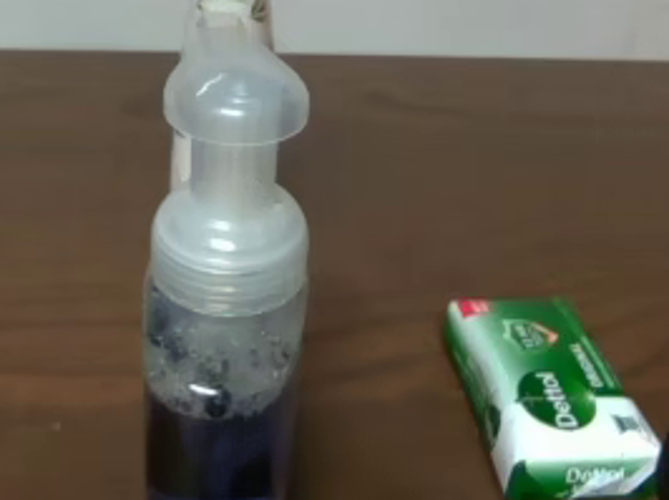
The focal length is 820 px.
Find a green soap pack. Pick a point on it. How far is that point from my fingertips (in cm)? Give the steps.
Where the fingertips would meet: pixel (252, 456), depth ≈ 9.5 cm
Green soap pack: pixel (572, 440), depth ≈ 28.1 cm
Forward = object depth − fingertip depth = 28.1 − 9.5 = 18.6 cm
Right of the fingertips ≈ 11.0 cm
Down from the fingertips ≈ 6.3 cm
Straight-line distance = √(forward² + right² + down²) = √(18.6² + 11.0² + 6.3²) = 22.5 cm
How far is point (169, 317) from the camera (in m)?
0.19
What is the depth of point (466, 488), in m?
0.29
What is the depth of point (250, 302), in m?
0.19
